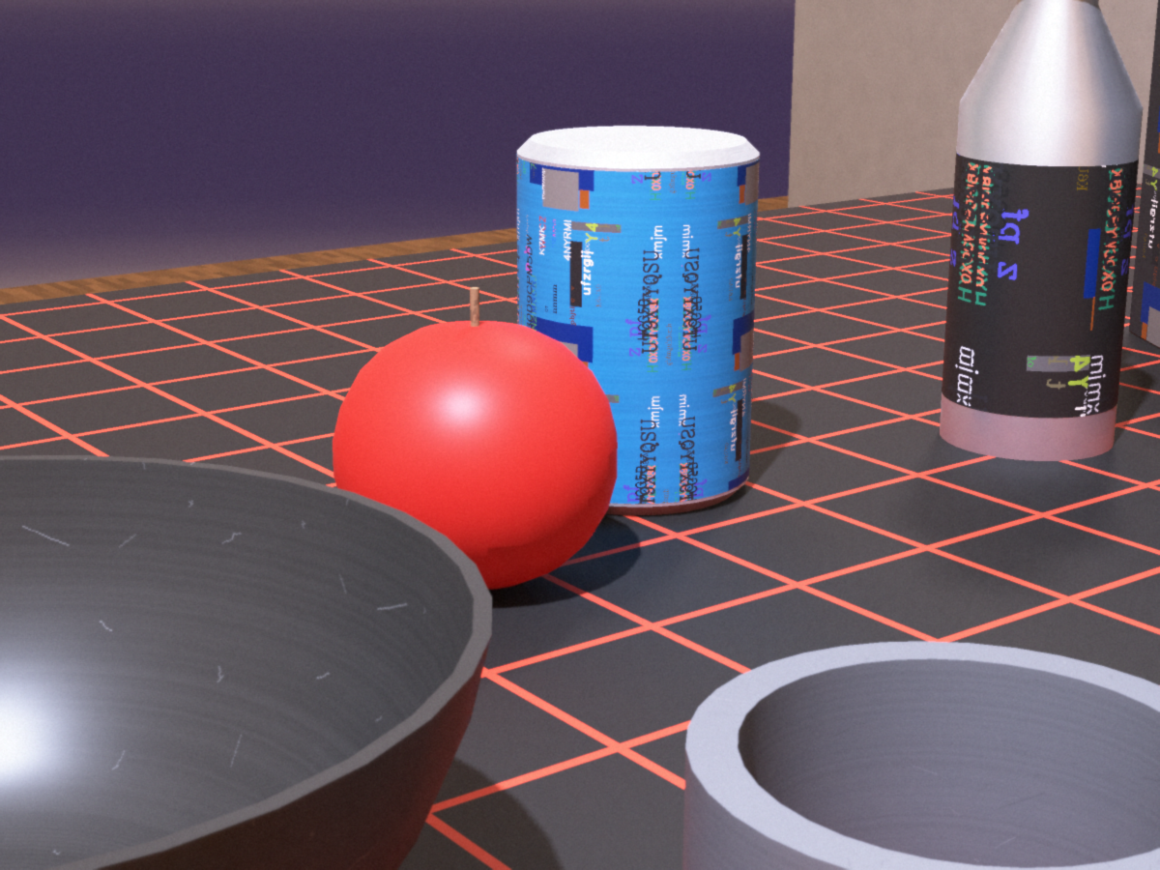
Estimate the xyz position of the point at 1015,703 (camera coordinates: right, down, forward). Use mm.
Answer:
(78, 48, 336)

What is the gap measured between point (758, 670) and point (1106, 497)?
29.0 cm

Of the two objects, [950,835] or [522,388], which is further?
[522,388]

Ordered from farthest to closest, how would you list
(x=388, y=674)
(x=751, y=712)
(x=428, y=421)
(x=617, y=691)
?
1. (x=428, y=421)
2. (x=617, y=691)
3. (x=388, y=674)
4. (x=751, y=712)

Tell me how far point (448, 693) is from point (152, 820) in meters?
0.11

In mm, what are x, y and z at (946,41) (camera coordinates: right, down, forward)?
(933, -1001, 4741)

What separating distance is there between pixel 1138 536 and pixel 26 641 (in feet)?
1.08

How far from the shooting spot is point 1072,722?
1.086 feet

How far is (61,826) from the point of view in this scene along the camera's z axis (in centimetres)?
35.8

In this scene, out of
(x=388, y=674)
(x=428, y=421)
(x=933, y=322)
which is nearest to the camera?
(x=388, y=674)

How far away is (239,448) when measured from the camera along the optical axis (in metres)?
0.64

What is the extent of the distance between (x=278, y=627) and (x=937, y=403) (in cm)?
38.8

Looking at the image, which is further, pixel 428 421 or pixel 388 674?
pixel 428 421

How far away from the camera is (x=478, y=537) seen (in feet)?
1.55

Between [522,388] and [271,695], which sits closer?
[271,695]

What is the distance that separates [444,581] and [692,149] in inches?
9.92

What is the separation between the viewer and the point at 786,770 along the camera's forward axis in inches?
13.02

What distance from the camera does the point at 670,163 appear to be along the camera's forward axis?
0.54 m

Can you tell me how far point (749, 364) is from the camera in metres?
0.58

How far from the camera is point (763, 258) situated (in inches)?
38.57

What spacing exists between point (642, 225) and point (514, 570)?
0.379ft

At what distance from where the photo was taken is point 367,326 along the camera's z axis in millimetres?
818

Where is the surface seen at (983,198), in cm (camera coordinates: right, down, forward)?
(13.3, -7.8, 61.3)
